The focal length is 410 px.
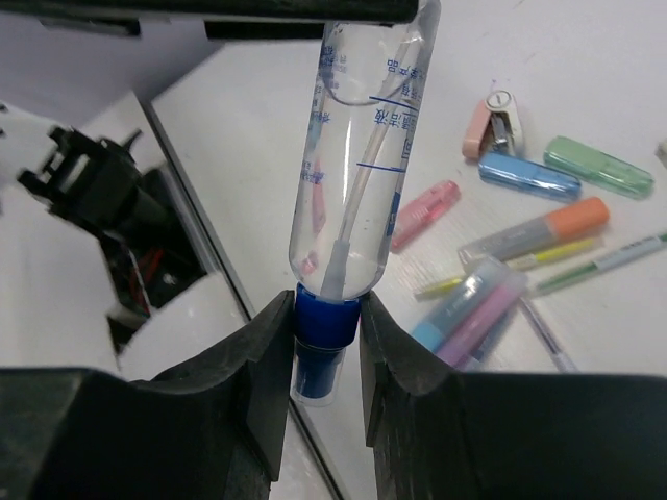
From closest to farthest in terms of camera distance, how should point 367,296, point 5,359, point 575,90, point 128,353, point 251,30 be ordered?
point 367,296, point 251,30, point 575,90, point 128,353, point 5,359

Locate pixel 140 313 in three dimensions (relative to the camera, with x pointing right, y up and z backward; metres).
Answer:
(-0.224, -0.073, -0.449)

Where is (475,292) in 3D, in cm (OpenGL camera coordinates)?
(10.2, -3.5, -31.4)

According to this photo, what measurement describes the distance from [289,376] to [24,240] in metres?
0.637

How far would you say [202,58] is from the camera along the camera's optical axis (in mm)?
662

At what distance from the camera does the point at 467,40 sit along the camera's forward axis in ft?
1.498

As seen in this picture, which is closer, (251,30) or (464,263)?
(251,30)

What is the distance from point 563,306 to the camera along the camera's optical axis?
30.8 centimetres

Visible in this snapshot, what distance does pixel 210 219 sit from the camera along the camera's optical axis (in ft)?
1.552

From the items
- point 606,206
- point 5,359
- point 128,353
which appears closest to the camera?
point 606,206

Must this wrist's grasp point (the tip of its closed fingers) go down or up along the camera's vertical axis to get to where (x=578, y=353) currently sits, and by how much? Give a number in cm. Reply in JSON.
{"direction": "down", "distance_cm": 5.8}

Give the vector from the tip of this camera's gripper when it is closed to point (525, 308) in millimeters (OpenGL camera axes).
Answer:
(148, -29, -167)

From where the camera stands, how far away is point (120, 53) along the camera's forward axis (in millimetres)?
598

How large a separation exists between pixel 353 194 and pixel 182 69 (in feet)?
2.190

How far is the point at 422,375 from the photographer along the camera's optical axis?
0.073m

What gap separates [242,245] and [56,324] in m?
0.259

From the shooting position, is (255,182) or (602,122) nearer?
(602,122)

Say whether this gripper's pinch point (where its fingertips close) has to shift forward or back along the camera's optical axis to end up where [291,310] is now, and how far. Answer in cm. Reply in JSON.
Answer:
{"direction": "back", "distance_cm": 2.2}

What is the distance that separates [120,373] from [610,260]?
0.469m

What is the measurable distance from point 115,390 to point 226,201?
45.7cm

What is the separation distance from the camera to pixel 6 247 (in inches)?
23.10

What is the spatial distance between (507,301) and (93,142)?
0.385 m

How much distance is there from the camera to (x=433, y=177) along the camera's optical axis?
396mm

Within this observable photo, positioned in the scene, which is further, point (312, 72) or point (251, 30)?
point (312, 72)

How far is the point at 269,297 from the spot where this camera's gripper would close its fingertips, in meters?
0.262

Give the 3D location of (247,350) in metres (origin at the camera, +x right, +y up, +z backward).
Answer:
(-0.021, -0.022, -0.089)

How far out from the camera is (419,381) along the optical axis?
0.228 feet
